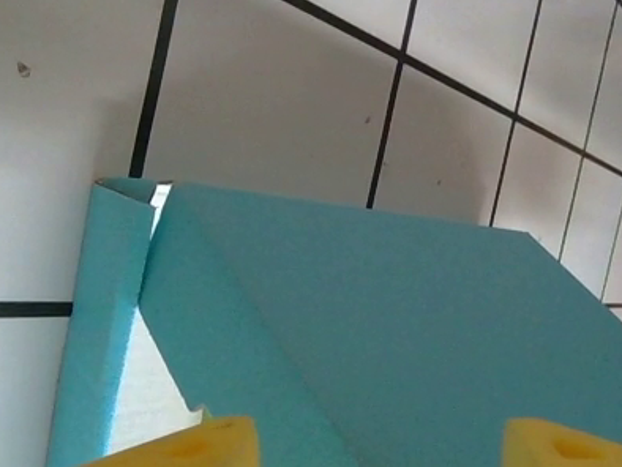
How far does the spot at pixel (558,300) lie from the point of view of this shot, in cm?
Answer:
approximately 22.4 cm
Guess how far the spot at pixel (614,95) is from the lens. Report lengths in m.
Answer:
approximately 0.402 m
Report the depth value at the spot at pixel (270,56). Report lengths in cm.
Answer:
approximately 19.4 cm
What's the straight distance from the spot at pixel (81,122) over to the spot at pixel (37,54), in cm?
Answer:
approximately 1.8 cm
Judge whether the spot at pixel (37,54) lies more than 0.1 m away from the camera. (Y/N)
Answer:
Y
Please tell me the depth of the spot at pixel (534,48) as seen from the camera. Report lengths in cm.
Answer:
approximately 31.0 cm
